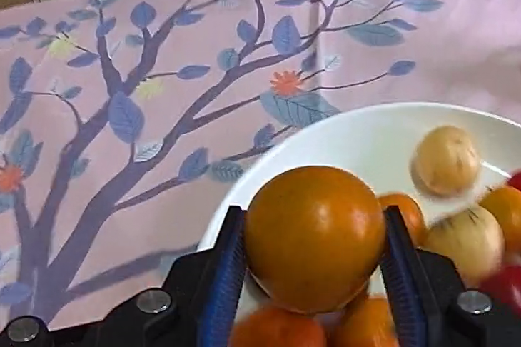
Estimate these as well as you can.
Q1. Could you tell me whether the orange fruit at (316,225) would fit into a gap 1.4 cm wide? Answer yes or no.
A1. no

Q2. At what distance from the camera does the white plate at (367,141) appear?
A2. 271 mm

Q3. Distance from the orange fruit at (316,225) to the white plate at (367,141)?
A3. 175 mm

